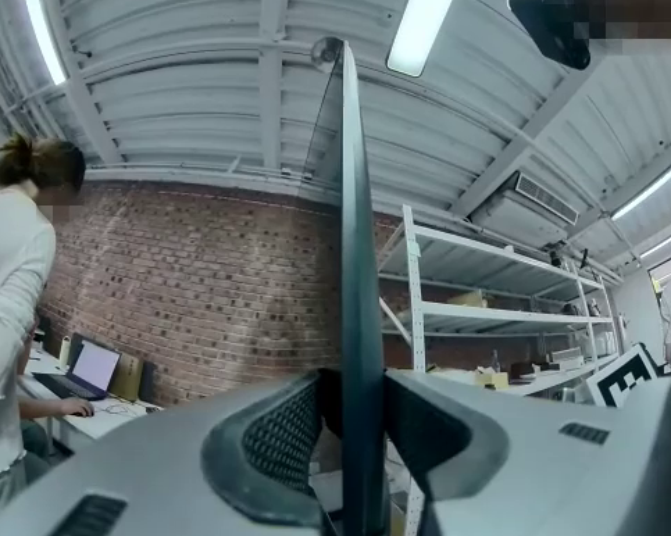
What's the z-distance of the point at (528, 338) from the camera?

Around 1.63 m.

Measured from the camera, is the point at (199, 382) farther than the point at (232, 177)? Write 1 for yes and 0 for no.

0

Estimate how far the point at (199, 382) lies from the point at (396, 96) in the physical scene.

Around 2.39 m.

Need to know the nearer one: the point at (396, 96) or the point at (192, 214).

The point at (396, 96).

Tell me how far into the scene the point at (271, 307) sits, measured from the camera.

Around 1.40 m.

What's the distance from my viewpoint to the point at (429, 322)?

Around 1.14 m.

